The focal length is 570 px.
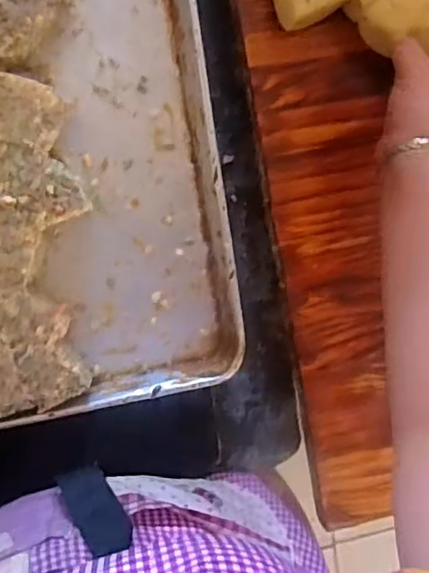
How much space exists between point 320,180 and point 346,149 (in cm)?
3.8

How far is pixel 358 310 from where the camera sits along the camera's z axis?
55.5cm

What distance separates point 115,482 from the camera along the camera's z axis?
19.33 inches

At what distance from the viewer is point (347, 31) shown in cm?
53.5

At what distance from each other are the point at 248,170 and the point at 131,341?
209 millimetres

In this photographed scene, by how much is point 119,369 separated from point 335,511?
0.827 ft

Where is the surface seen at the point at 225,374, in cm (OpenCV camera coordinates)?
(1.1, 8.1, 53.8)

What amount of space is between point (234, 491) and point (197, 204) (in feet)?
0.934

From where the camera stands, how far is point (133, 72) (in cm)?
54.0

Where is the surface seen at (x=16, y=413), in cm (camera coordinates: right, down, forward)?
(-17.2, 11.0, 50.4)

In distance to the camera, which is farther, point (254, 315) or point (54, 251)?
point (254, 315)

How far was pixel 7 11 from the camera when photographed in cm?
47.0

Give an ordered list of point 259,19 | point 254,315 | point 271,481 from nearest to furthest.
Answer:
1. point 259,19
2. point 254,315
3. point 271,481

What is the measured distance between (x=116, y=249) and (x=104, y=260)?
1.6 cm

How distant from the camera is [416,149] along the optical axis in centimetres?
41.6

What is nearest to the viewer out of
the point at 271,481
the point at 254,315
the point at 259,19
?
the point at 259,19

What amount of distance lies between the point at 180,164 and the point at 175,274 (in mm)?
109

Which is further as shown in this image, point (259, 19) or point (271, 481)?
point (271, 481)

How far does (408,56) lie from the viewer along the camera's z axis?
0.438 m

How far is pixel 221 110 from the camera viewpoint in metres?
0.562

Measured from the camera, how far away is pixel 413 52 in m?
0.438

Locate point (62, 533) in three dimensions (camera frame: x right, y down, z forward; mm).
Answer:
(-99, 160, 381)

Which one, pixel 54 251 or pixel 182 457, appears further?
pixel 182 457
